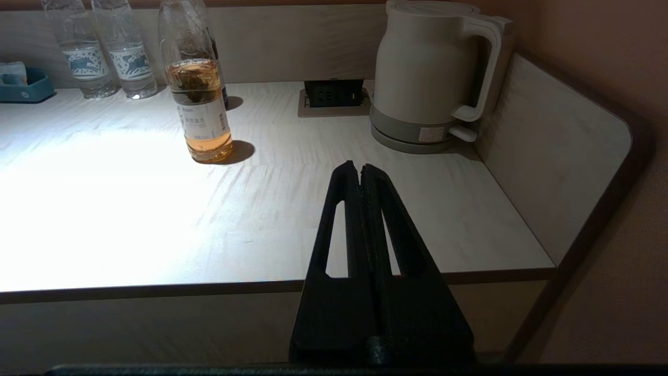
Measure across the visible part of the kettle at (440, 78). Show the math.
True size ≈ 16.8 cm
Edge pixels: (375, 67), (499, 89)
Apparent size = √((499 - 375)² + (89 - 67)²) = 126 px
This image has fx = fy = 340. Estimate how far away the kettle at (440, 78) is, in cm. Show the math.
Depth = focal length × true size / apparent size = 340 × 16.8 / 126 = 45.3 cm
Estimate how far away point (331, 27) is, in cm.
67.0
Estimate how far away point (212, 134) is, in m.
0.464
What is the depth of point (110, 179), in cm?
45.7
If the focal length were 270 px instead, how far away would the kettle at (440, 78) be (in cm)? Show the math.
Depth = focal length × true size / apparent size = 270 × 16.8 / 126 = 36.0 cm
